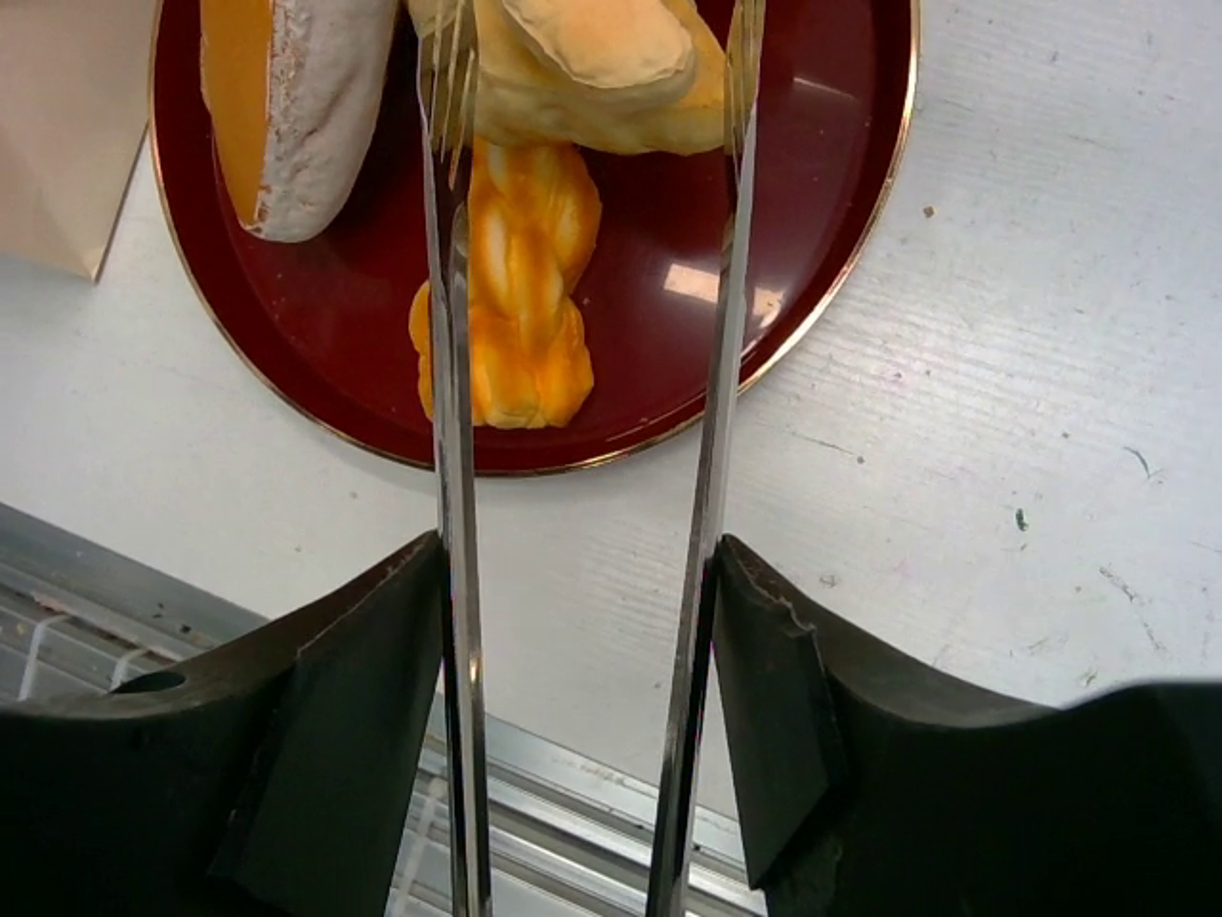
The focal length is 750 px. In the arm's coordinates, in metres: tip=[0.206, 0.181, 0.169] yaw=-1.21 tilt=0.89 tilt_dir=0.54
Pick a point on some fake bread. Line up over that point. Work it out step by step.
Fake bread: at (294, 67)
Where the gripper would land: (679, 504)
Error right in the picture ~ -0.104 m
Error up in the picture ~ 0.134 m
Picture right, in the arm's axes = (cos(yaw), sin(yaw)) = (cos(-1.21), sin(-1.21)) = (0.353, -0.936)
Picture up, in the arm's axes = (-sin(yaw), cos(yaw)) = (0.936, 0.353)
Move = error right * picture right + error up * picture up = -0.104 * (0.353, -0.936) + 0.134 * (0.936, 0.353) = (0.089, 0.145) m
Goal = tip + move = (0.206, 0.181) + (0.089, 0.145) = (0.295, 0.326) m
Length of the move = sqrt(0.089**2 + 0.145**2) = 0.170 m
Lined up already (within 0.02 m)? 0.170 >= 0.02, so no
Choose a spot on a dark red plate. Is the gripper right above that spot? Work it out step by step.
Dark red plate: at (312, 314)
Where the gripper would land: (679, 504)
Error right in the picture ~ -0.161 m
Error up in the picture ~ 0.080 m
Picture right, in the arm's axes = (cos(yaw), sin(yaw)) = (cos(-1.21), sin(-1.21)) = (0.353, -0.936)
Picture up, in the arm's axes = (-sin(yaw), cos(yaw)) = (0.936, 0.353)
Move = error right * picture right + error up * picture up = -0.161 * (0.353, -0.936) + 0.080 * (0.936, 0.353) = (0.018, 0.179) m
Goal = tip + move = (0.206, 0.181) + (0.018, 0.179) = (0.224, 0.360) m
Length of the move = sqrt(0.018**2 + 0.179**2) = 0.180 m
Lined up (within 0.02 m)? 0.180 >= 0.02, so no
